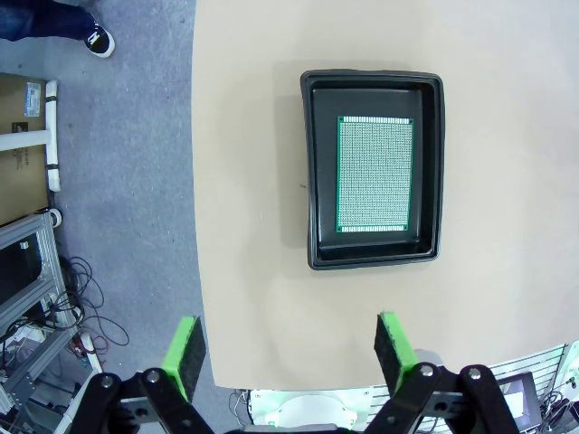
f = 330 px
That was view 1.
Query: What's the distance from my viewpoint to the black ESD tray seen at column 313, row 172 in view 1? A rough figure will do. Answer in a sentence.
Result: The distance between the lens and the black ESD tray seen at column 313, row 172 in view 1 is 29 centimeters.
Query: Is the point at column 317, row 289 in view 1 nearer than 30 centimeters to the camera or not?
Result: No.
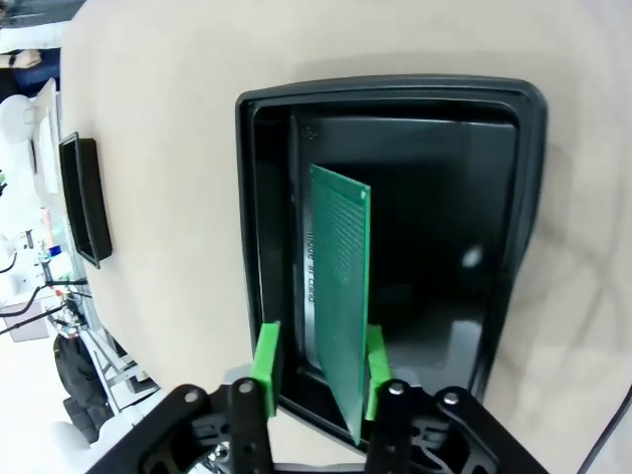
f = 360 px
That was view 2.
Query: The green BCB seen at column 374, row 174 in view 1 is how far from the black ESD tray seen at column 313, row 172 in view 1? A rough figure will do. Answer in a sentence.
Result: Going straight from the black ESD tray seen at column 313, row 172 in view 1 to the green BCB seen at column 374, row 174 in view 1 covers 7 centimeters.
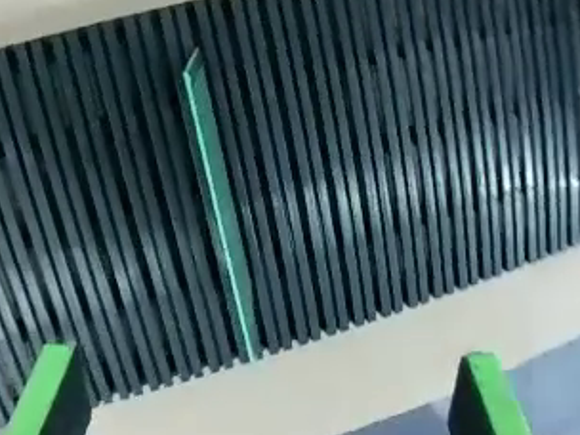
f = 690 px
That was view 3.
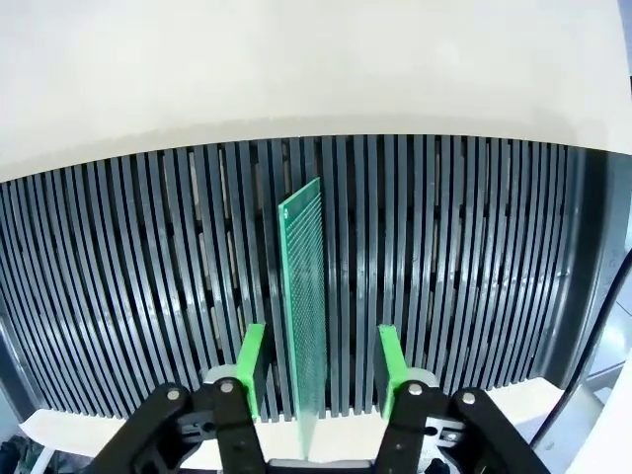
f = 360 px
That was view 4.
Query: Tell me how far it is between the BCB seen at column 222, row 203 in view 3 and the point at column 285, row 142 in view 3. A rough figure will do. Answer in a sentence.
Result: The Euclidean distance from the BCB seen at column 222, row 203 in view 3 to the point at column 285, row 142 in view 3 measures 4 centimeters.
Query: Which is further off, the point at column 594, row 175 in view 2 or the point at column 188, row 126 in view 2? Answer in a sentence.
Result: Comparing the point at column 594, row 175 in view 2 with the point at column 188, row 126 in view 2, the object at greater depth is the point at column 188, row 126 in view 2.
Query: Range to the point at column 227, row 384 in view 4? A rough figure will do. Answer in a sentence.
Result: From the lens, the point at column 227, row 384 in view 4 is about 10 centimeters away.
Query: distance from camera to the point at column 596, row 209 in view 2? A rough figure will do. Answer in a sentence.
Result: The point at column 596, row 209 in view 2 has a depth from the camera of 11 centimeters.
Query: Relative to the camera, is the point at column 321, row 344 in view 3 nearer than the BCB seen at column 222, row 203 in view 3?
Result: No.
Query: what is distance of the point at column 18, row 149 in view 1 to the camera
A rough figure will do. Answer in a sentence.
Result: The distance from the camera to the point at column 18, row 149 in view 1 is 96 centimeters.
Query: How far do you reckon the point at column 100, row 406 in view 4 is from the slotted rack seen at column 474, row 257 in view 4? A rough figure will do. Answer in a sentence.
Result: The segment joining the point at column 100, row 406 in view 4 and the slotted rack seen at column 474, row 257 in view 4 has a length of 28 centimeters.
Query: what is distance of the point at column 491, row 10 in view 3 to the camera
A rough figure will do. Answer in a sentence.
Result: The distance from the camera to the point at column 491, row 10 in view 3 is 33 centimeters.
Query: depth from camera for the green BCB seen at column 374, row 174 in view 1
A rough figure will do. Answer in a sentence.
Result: Measured from the camera, the green BCB seen at column 374, row 174 in view 1 is 32 centimeters away.
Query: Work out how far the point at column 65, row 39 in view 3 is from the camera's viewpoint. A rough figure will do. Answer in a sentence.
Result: The image puts the point at column 65, row 39 in view 3 at a depth of 27 centimeters.
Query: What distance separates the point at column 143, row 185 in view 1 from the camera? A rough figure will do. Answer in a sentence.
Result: From the lens, the point at column 143, row 185 in view 1 is about 121 centimeters away.
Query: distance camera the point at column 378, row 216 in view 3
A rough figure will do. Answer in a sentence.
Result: From the lens, the point at column 378, row 216 in view 3 is about 34 centimeters away.
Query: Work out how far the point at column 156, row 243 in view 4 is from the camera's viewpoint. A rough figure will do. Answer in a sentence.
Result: The scene depth at the point at column 156, row 243 in view 4 is 18 centimeters.
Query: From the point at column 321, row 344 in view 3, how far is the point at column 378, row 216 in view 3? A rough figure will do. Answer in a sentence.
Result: The vector from the point at column 321, row 344 in view 3 to the point at column 378, row 216 in view 3 has a length of 8 centimeters.
